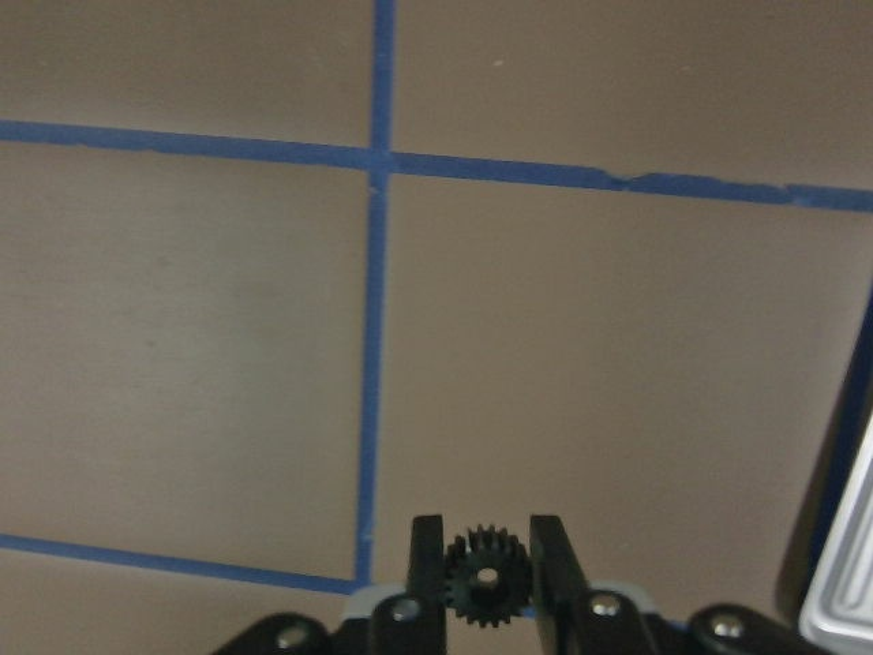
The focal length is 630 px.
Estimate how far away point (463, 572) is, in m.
0.131
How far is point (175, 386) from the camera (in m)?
0.346
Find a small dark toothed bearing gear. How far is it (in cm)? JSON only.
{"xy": [486, 562], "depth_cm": 13.5}
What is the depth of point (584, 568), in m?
0.349
